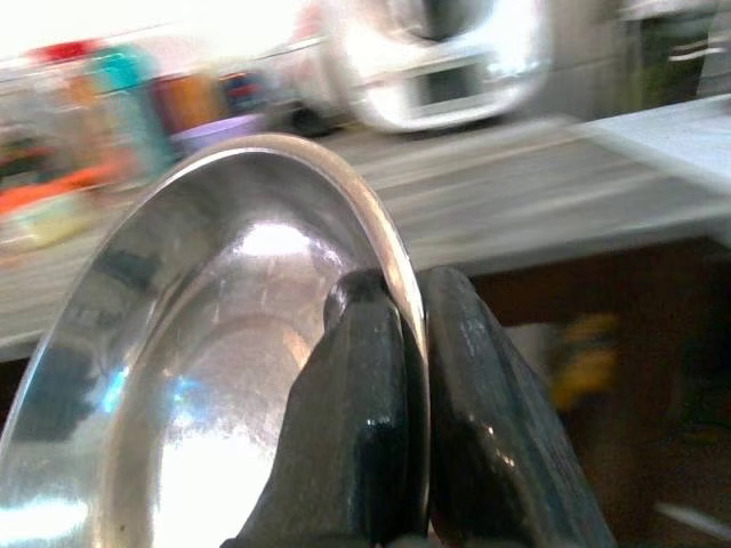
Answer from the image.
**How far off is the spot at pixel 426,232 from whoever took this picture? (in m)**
Approximately 0.392 metres.

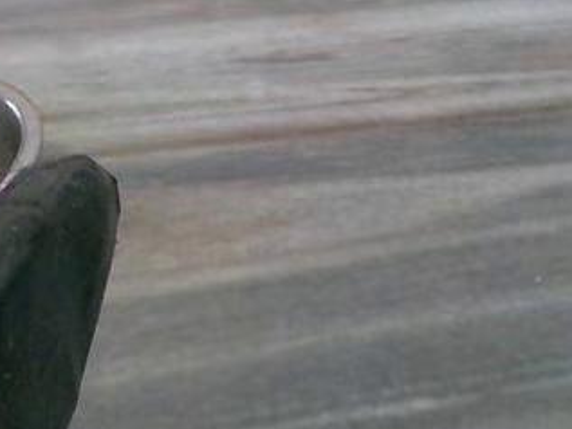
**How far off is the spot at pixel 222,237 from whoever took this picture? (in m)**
Approximately 0.197 metres.

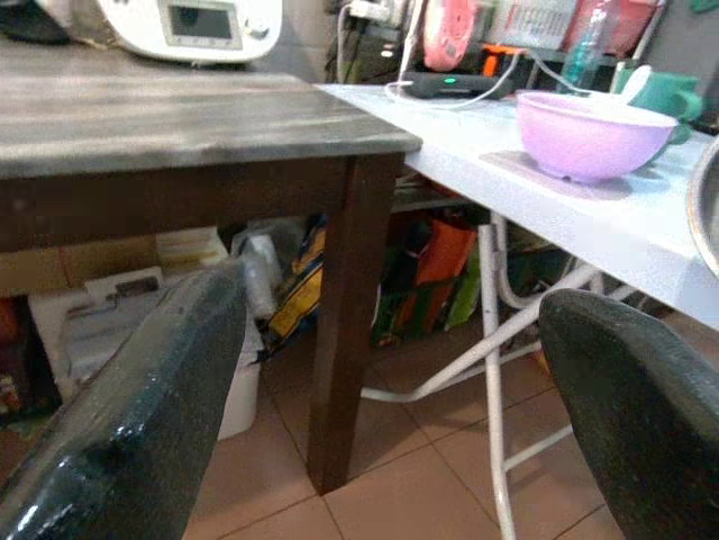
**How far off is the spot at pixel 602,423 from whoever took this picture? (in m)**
Approximately 0.079 metres.

